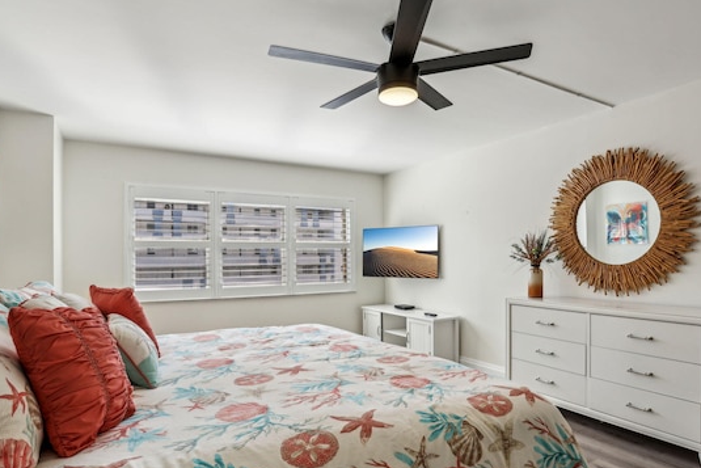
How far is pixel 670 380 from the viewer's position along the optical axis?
8.25 ft

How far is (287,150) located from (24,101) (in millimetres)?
2193

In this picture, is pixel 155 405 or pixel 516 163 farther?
pixel 516 163

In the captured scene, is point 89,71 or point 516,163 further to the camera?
point 516,163

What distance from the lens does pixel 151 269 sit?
4.53 meters

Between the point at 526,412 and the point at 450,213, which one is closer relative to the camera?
the point at 526,412

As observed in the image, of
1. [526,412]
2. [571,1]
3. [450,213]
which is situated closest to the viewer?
[526,412]

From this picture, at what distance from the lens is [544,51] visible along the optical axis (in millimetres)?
2468

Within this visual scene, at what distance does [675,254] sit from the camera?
291cm

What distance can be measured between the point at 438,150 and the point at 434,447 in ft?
12.0

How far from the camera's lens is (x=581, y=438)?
9.32ft

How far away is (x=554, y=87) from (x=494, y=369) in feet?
8.70

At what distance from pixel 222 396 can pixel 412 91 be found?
1641 mm

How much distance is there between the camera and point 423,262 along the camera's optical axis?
4.97 meters

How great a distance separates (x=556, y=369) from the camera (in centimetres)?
315

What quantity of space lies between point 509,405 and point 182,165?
4138mm

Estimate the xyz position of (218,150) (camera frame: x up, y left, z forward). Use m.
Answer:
(0.88, 1.39, 4.62)

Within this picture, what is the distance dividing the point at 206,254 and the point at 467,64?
11.9 ft

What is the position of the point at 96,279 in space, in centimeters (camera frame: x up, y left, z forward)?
(-46, 249, 428)

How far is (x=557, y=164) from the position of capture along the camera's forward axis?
3.73 meters

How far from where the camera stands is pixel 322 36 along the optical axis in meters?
2.32

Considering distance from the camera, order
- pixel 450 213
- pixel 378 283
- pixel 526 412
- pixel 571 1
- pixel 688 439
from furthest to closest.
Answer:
pixel 378 283 > pixel 450 213 > pixel 688 439 > pixel 571 1 > pixel 526 412

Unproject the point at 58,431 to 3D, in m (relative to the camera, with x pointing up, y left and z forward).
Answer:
(-0.58, 0.85, 1.26)
